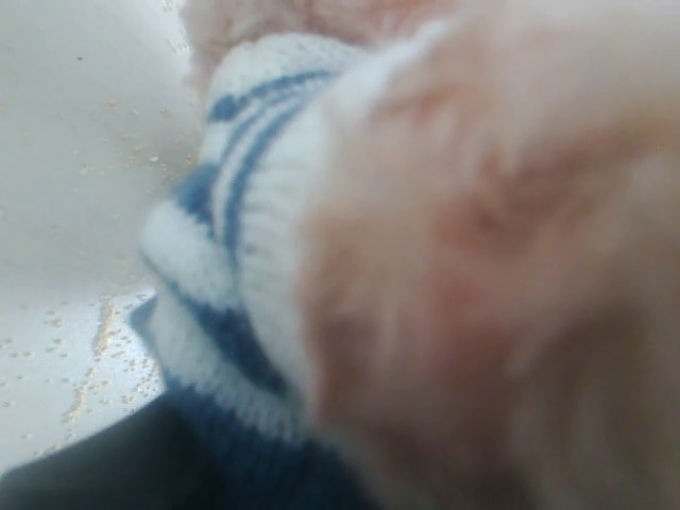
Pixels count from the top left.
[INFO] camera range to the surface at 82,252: 21 cm.
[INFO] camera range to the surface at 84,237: 21 cm.
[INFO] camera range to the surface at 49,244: 20 cm.
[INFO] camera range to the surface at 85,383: 22 cm.
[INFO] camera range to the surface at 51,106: 19 cm.
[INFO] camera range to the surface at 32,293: 19 cm.
